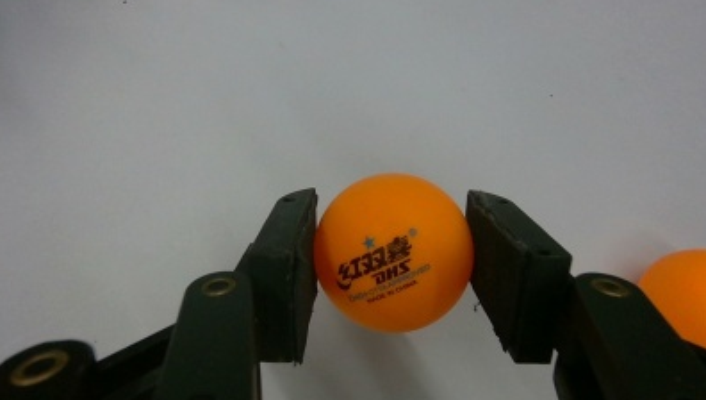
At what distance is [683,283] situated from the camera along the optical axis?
12.7cm

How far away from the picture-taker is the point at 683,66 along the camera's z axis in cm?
21.3

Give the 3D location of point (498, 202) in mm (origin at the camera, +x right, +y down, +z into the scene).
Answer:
(33, 1, 87)

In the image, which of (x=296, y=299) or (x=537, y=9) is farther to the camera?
(x=537, y=9)

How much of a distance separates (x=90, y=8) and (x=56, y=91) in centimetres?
5.1

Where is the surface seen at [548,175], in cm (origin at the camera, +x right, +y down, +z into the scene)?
(8.8, -1.1, 17.3)

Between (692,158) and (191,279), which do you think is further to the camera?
(692,158)

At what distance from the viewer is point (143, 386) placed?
61 mm

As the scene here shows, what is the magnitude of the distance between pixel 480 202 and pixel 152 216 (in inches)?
4.73

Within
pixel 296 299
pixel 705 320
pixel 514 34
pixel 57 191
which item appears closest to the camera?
pixel 296 299

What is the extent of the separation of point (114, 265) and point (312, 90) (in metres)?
0.11

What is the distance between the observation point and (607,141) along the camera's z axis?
185 mm

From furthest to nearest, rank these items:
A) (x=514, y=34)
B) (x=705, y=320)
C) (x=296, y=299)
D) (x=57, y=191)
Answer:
1. (x=514, y=34)
2. (x=57, y=191)
3. (x=705, y=320)
4. (x=296, y=299)

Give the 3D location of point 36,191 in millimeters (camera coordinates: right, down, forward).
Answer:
(-119, -3, 146)

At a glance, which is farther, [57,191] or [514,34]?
[514,34]

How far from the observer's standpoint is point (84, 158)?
15.4 centimetres

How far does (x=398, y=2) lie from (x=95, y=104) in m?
0.16

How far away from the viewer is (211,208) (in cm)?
15.1

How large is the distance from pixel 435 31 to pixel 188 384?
20.2 cm

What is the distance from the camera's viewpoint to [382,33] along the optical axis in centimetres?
19.9

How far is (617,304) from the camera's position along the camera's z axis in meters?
0.06

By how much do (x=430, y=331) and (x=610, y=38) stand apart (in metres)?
0.20

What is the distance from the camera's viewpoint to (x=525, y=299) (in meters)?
0.07
